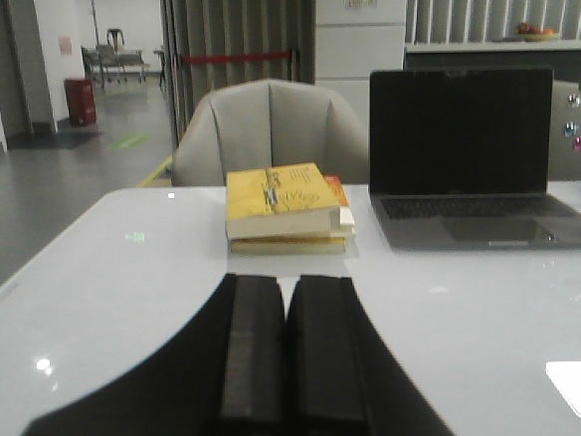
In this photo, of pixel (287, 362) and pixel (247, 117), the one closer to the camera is pixel (287, 362).
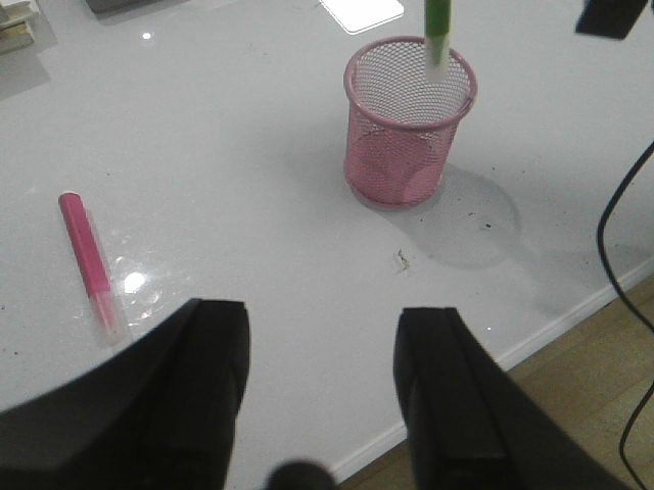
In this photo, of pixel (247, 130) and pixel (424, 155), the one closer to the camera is pixel (424, 155).
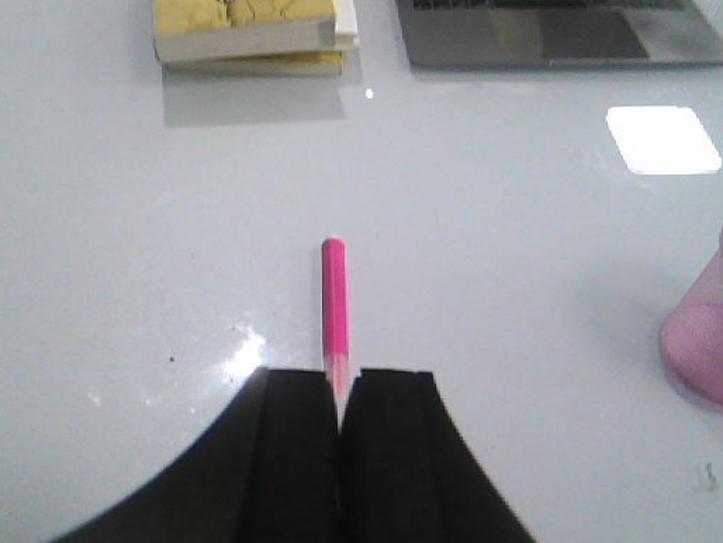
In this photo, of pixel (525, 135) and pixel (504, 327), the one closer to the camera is pixel (504, 327).
